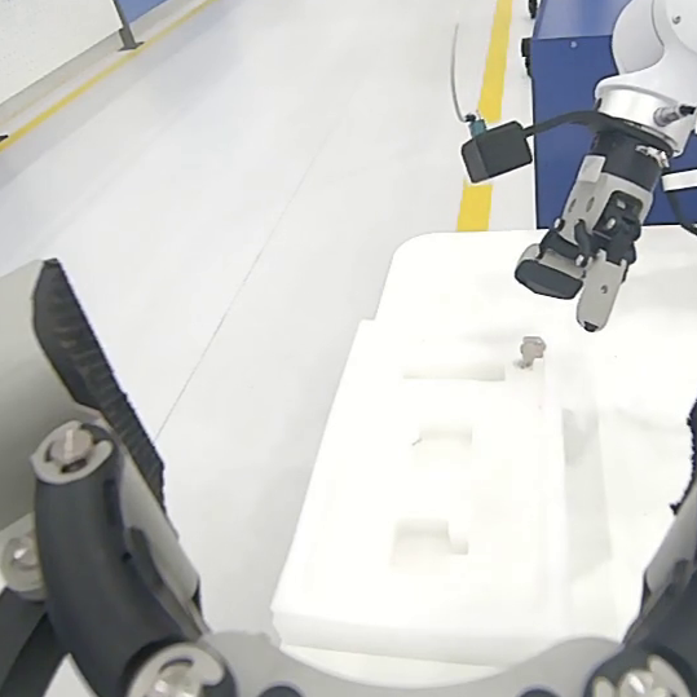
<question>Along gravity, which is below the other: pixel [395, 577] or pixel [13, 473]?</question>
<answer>Pixel [395, 577] is lower.</answer>
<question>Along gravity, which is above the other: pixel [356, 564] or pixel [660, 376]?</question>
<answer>It's pixel [356, 564].</answer>
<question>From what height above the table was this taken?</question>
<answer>The camera is at 44.9cm.</answer>
